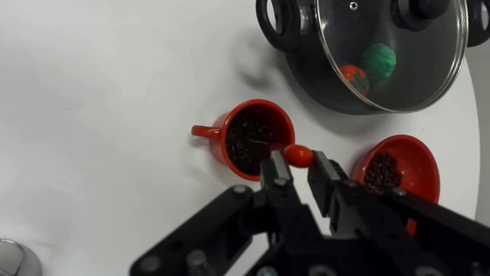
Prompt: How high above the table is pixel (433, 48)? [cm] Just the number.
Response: 7.4

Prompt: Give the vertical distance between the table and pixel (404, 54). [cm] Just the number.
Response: 3.3

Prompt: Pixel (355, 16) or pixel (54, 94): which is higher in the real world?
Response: pixel (355, 16)

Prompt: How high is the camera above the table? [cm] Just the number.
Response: 37.5

